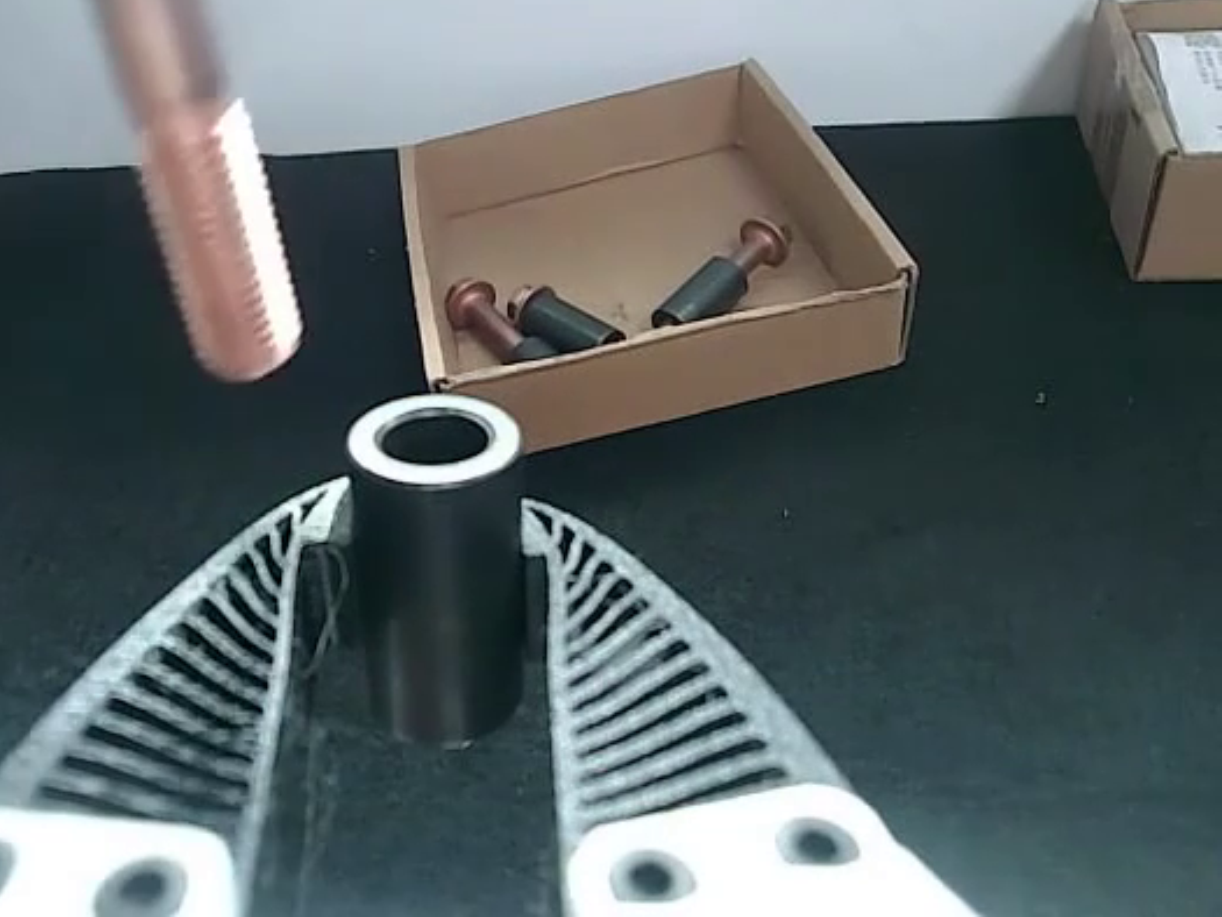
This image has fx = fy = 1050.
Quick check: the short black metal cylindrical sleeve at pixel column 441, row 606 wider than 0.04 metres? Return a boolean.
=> false
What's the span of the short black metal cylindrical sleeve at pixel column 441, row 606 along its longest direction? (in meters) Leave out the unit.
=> 0.041
